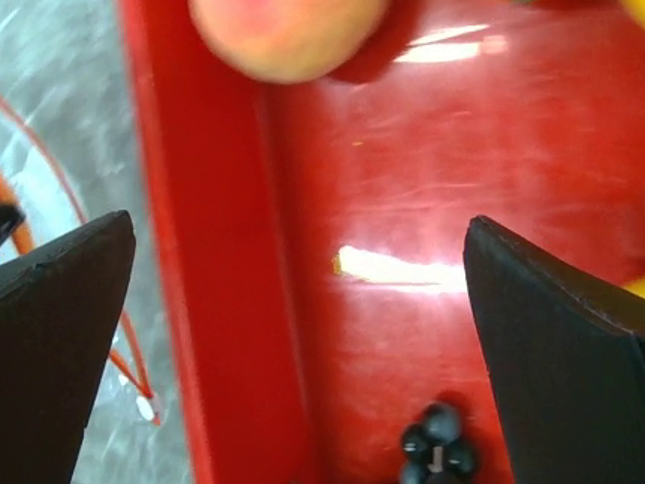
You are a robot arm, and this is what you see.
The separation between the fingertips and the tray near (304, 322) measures 0.186m.
